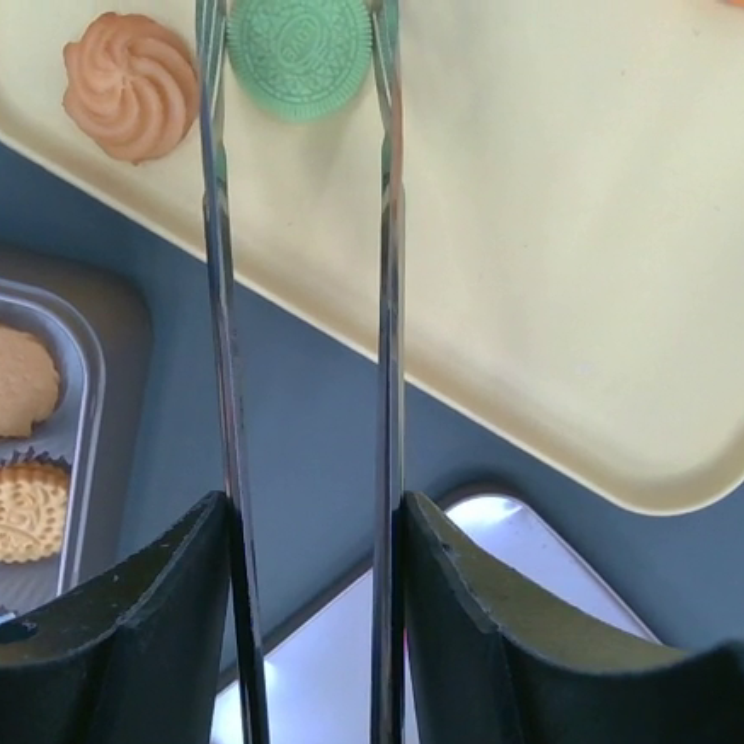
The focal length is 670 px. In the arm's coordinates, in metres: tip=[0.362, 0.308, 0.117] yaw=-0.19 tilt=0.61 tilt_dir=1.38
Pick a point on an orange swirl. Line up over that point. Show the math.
Orange swirl: pixel (133, 85)
Spot straight below the gripper: (317, 399)
Gap right in the image ≈ -0.056 m
Gap up in the image ≈ 0.100 m
Image right, in the arm's axes = (cos(yaw), sin(yaw)) = (cos(-0.19), sin(-0.19)) = (0.982, -0.189)
Image up, in the arm's axes = (-sin(yaw), cos(yaw)) = (0.189, 0.982)
Move = gap right · image right + gap up · image up = -0.056 · (0.982, -0.189) + 0.100 · (0.189, 0.982) = (-0.036, 0.109) m
Target = tip + move = (0.362, 0.308) + (-0.036, 0.109) = (0.326, 0.417) m
Length of the move = √((-0.036)² + 0.109²) = 0.115 m
Lined up before moving (within 0.02 m)? 0.115 ≥ 0.02, so no
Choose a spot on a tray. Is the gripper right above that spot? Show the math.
Tray: pixel (644, 200)
Spot straight below the gripper: (317, 399)
Gap right in the image ≈ 0.108 m
Gap up in the image ≈ 0.071 m
Image right, in the arm's axes = (cos(yaw), sin(yaw)) = (cos(-0.19), sin(-0.19)) = (0.982, -0.189)
Image up, in the arm's axes = (-sin(yaw), cos(yaw)) = (0.189, 0.982)
Move = gap right · image right + gap up · image up = 0.108 · (0.982, -0.189) + 0.071 · (0.189, 0.982) = (0.119, 0.049) m
Target = tip + move = (0.362, 0.308) + (0.119, 0.049) = (0.481, 0.357) m
Length of the move = √(0.119² + 0.049²) = 0.129 m
Lined up (within 0.02 m)? 0.129 ≥ 0.02, so no
